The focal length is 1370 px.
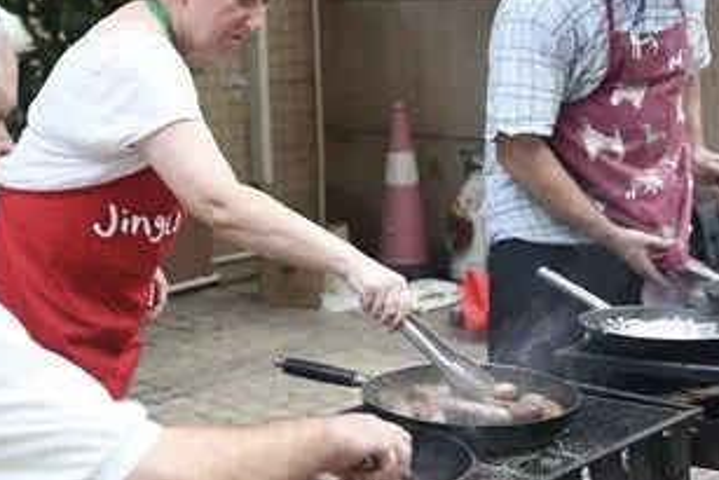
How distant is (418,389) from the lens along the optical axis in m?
2.87

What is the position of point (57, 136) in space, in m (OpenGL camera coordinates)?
(-0.65, 0.22, -2.91)

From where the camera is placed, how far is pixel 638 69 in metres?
3.70

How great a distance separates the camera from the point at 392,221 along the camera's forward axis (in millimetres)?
8013

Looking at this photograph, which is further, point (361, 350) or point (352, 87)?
point (352, 87)

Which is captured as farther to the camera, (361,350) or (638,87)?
(361,350)

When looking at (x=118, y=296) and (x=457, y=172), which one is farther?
(x=457, y=172)

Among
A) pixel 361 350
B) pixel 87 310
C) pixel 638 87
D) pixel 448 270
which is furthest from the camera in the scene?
pixel 448 270

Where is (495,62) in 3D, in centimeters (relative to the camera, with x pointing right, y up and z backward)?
(36, 48, -371)

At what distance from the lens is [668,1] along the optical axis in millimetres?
3791

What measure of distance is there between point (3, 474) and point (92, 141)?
1366 mm

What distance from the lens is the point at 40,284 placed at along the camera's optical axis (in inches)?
116

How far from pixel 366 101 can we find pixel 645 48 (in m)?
4.68

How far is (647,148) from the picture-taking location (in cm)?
380

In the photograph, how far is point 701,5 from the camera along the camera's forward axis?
406 cm

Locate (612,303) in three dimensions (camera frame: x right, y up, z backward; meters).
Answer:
(0.71, -0.18, -3.93)

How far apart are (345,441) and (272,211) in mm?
932

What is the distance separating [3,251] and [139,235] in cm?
31

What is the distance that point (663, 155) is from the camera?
3.85 metres

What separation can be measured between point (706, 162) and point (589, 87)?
2.54ft

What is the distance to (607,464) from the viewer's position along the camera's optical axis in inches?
100

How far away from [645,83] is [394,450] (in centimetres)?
199

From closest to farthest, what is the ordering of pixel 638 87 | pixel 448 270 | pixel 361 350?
pixel 638 87
pixel 361 350
pixel 448 270
